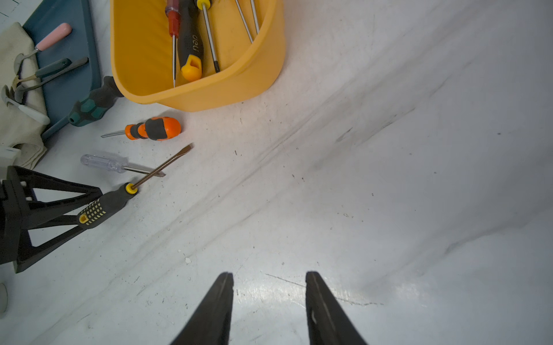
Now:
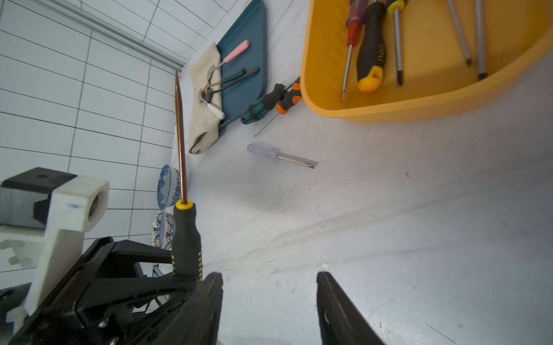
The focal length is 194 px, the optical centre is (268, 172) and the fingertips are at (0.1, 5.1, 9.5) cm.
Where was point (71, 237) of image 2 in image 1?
out of view
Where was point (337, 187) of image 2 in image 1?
[187, 178]
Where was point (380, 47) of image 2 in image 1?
[194, 38]
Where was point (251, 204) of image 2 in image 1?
[104, 223]
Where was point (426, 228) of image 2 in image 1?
[254, 194]
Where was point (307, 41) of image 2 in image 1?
[113, 23]
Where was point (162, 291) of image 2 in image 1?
out of view
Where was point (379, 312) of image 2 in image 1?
[234, 281]
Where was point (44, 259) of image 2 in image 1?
out of view
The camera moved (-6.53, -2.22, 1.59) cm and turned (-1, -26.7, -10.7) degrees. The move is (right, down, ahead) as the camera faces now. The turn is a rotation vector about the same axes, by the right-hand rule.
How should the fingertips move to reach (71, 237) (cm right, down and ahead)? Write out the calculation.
Same point in image 1: out of view, so can't triangulate
Depth by eye ≈ 13.4 cm
Right of the camera ≈ -13.7 cm
Down from the camera ≈ 4.2 cm
Offset = (right, down, depth) − fingertips = (-13.7, 4.2, 13.4) − (0.1, 5.1, 9.5) = (-13.8, -0.9, 3.9) cm
Is that point where the fingertips would close? no
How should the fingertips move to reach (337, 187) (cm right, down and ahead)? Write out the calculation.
Same point in image 1: (187, 178)
Lens distortion: small
Corrected for the turn = (187, 178) rotated by (1, 26.7, 10.7) degrees = (282, 168)
Parallax in x = 282 − 337 = -55 px
Pixels from centre = 282 − 268 = 14 px
Depth = (focal length × move right − pixels from centre × move ahead) ÷ parallax = (194 × (-6.53) − 14 × 1.59) ÷ (-55) = (-1266.82 − 22.26) ÷ (-55) = -1289.08 ÷ (-55) = 23.4 cm
Right of the camera = (x − centre x) × depth ÷ focal length = (337 − 268) × 23.4 ÷ 194 = 8.3 cm
Down from the camera = (y − centre y) × depth ÷ focal length = (187 − 172) × 23.4 ÷ 194 = 1.8 cm
Offset = (right, down, depth) − fingertips = (8.3, 1.8, 23.4) − (0.1, 5.1, 9.5) = (8.2, -3.3, 13.9) cm
Is that point where the fingertips would close? no
